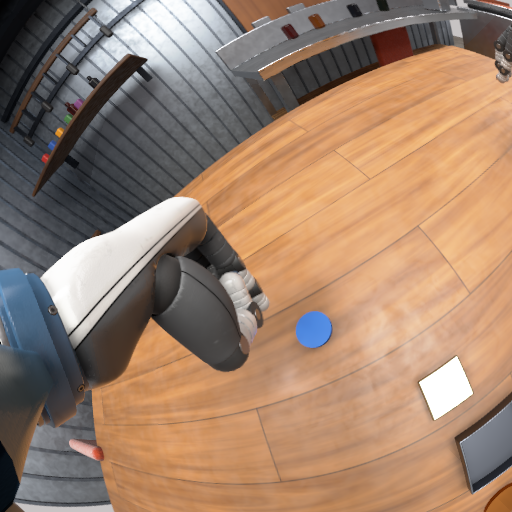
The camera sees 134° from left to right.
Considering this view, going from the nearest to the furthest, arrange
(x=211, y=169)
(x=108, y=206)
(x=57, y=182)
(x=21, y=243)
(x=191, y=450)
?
(x=191, y=450)
(x=211, y=169)
(x=21, y=243)
(x=57, y=182)
(x=108, y=206)

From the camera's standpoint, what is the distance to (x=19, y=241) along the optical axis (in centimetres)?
105.5

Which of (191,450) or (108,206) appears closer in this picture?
(191,450)

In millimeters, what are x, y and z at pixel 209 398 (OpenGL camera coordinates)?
(-87, -265, -341)

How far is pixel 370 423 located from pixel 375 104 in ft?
2.421

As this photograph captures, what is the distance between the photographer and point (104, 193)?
7.574 feet

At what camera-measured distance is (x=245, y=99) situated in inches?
79.53

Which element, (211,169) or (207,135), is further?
(207,135)

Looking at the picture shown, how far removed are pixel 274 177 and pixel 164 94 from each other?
217.2 cm

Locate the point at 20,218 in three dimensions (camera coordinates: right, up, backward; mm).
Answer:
(-2114, 337, -1111)

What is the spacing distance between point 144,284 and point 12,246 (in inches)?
84.33

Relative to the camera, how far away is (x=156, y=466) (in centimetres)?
30.5

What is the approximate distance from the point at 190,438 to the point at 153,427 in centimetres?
13.2

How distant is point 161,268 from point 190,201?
0.235 ft

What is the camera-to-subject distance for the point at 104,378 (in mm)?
62

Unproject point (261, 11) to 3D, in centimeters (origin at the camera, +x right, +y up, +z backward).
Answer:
(5.4, 239.4, -116.0)

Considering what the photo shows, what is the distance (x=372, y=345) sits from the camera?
0.254 meters

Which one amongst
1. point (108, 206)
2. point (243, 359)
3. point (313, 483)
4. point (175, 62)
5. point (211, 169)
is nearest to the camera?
point (243, 359)

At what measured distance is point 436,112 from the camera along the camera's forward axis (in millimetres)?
337

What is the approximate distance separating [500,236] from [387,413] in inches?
12.68

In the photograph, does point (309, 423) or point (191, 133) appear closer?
point (309, 423)

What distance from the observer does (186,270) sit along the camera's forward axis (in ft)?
0.336

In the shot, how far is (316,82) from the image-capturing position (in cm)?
199.0
